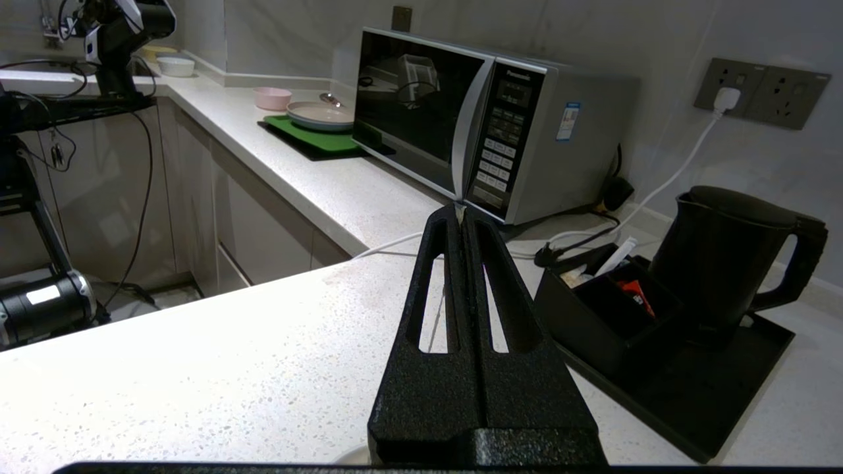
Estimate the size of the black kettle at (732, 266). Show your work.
Actual span ≈ 19.4 cm
Opposite edges: (702, 342), (760, 199)
Span in the image = √((760 − 702)² + (342 − 199)²) = 154 px
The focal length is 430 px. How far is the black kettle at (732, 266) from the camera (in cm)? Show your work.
Depth = focal length × actual span ÷ span in the image = 430 × 19.4 ÷ 154 = 54.2 cm
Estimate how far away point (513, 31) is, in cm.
103.8
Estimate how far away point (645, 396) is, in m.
0.462
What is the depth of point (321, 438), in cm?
36.2
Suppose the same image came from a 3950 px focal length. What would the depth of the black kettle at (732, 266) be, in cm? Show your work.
Depth = focal length × actual span ÷ span in the image = 3950 × 19.4 ÷ 154 = 497.6 cm
